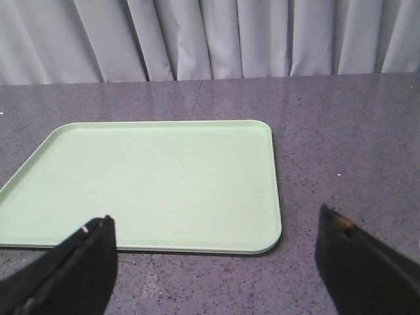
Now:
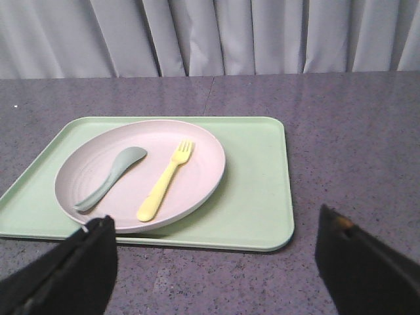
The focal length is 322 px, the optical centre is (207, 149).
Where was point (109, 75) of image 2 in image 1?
[96, 81]
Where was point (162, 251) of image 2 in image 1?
[150, 256]
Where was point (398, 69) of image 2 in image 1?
[382, 72]
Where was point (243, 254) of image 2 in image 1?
[232, 258]
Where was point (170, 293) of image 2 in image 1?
[159, 298]
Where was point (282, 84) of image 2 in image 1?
[269, 88]
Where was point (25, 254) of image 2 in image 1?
[11, 263]
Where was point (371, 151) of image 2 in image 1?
[357, 153]
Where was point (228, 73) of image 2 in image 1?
[215, 77]
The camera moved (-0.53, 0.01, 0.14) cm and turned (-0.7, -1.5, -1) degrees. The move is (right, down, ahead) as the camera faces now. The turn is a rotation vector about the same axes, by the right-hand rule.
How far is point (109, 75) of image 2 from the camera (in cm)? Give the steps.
Same point in image 1: (96, 81)
Lens distortion: small
Without the rotation = (96, 81) rotated by (0.7, 1.5, 1) degrees = (106, 76)
Disparity in x = 106 - 109 = -3 px, too small to triangulate
Estimated depth ≈ 78.5 cm
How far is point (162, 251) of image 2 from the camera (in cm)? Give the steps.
Same point in image 1: (150, 256)
Lens distortion: small
Without the rotation = (150, 256) rotated by (0.7, 1.5, 1) degrees = (157, 250)
Disparity in x = 157 - 162 = -5 px, too small to triangulate
Estimated depth ≈ 35.7 cm
